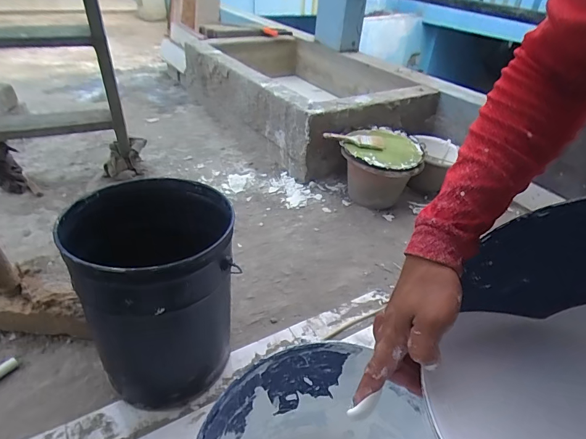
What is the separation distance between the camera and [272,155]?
1.584 meters

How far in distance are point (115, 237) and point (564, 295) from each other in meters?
0.694

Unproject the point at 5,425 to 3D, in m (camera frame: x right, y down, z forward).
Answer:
(-0.536, 0.383, 0.703)

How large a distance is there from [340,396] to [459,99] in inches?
57.08

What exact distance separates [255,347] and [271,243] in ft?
1.217

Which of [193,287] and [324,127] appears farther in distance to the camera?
[324,127]

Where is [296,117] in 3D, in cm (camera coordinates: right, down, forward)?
(1.2, -36.8, 136.0)

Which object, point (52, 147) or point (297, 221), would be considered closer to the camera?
point (297, 221)

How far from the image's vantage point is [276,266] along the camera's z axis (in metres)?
1.089

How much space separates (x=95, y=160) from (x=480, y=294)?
1.467m

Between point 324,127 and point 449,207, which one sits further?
point 324,127

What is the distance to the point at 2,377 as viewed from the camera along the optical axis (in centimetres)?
77.2

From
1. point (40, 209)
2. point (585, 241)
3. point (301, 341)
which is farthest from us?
point (40, 209)

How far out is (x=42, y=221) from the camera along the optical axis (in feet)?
3.819

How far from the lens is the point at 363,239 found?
1.224 m

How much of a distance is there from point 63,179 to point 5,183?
0.597 ft

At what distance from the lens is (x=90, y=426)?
28.17 inches

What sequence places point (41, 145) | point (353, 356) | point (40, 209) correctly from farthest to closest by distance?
point (41, 145) > point (40, 209) > point (353, 356)

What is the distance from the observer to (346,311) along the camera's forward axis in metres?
0.990

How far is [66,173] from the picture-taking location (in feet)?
4.626

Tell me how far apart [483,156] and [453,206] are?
0.054 meters

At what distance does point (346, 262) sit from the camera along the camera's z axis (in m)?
1.132

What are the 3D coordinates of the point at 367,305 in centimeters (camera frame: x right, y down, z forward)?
(19.9, 23.0, 101.1)
